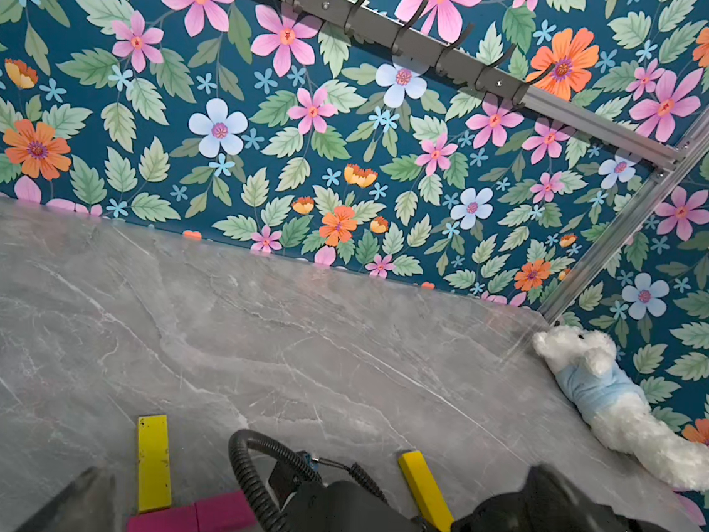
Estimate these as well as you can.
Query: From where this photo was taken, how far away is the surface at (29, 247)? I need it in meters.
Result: 0.541
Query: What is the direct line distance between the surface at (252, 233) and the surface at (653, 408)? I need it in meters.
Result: 0.818
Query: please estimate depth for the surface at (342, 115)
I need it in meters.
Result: 0.656
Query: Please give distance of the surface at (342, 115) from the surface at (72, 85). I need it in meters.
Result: 0.382
